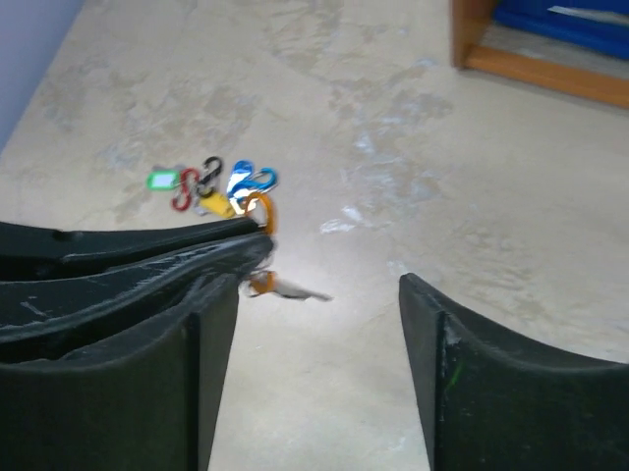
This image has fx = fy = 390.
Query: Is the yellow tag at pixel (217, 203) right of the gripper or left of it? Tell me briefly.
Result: Left, as far as I can tell.
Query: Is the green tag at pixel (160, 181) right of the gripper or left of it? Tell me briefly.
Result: Left, as far as I can tell.
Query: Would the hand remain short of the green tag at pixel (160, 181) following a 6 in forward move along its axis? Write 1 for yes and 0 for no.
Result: 1
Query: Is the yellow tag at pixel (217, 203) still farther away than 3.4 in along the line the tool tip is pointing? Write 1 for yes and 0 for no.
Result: 1
